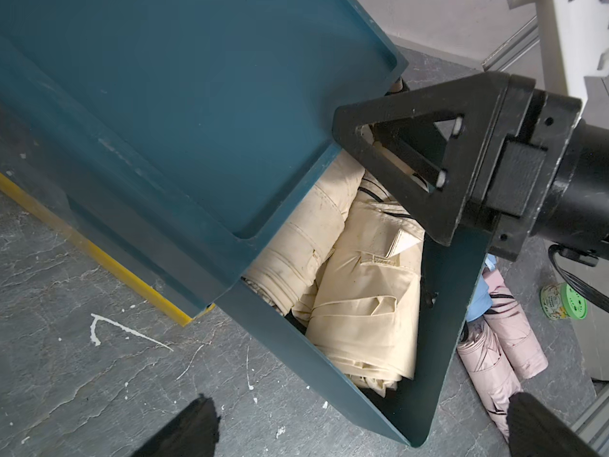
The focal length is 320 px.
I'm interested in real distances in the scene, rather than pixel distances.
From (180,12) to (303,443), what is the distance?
0.349m

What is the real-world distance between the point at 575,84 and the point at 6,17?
0.213 m

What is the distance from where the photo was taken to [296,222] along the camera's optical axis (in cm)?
17.5

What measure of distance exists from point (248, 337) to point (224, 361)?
3.0 centimetres

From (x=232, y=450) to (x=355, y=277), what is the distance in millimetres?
226

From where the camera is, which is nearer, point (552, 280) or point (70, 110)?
point (70, 110)

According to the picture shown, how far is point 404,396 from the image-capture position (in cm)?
18.0

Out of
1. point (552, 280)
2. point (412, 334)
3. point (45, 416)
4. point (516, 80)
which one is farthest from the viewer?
point (552, 280)

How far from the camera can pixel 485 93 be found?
0.112m

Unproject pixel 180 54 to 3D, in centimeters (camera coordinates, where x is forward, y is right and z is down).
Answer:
(15.4, -5.2, -7.1)

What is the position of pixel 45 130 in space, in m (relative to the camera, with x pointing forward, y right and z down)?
(0.128, -0.085, -0.031)

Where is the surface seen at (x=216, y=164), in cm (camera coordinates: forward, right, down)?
(14.6, -3.5, -2.5)

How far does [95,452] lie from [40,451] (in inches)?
1.31

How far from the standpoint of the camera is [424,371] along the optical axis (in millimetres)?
181

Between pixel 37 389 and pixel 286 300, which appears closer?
pixel 286 300

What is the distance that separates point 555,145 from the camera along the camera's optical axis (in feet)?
0.352

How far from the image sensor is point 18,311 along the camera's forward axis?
0.292 meters

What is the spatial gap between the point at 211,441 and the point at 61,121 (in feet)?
0.366

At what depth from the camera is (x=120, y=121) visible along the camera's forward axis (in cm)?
13.7

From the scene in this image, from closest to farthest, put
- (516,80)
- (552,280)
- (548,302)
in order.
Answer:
1. (516,80)
2. (548,302)
3. (552,280)

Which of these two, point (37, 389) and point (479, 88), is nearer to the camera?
point (479, 88)

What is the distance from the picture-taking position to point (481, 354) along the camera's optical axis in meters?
0.408

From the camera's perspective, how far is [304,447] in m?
0.333
